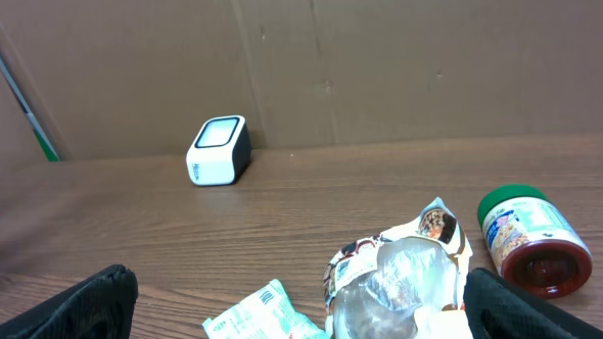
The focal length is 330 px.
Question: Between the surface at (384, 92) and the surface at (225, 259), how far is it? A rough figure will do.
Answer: 38 centimeters

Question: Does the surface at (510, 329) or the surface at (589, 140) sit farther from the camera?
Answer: the surface at (589, 140)

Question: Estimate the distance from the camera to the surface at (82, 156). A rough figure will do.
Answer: 92 centimeters

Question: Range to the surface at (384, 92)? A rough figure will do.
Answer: 58 centimeters

